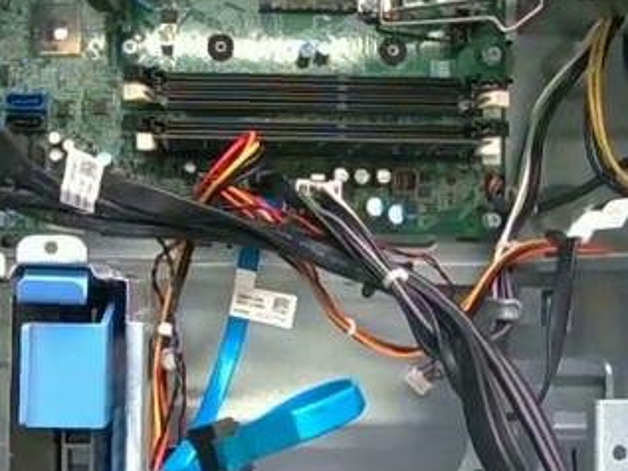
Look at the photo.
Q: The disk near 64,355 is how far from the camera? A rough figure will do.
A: roughly 0.19 meters
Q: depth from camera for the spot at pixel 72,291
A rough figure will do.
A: roughly 0.19 meters
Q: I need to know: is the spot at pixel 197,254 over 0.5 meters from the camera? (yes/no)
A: no
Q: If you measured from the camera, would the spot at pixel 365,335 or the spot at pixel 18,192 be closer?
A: the spot at pixel 18,192
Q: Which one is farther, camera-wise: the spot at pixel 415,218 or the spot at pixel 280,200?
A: the spot at pixel 415,218
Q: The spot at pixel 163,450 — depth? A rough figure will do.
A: roughly 0.26 meters
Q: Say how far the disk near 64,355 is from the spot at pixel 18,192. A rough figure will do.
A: roughly 0.10 meters
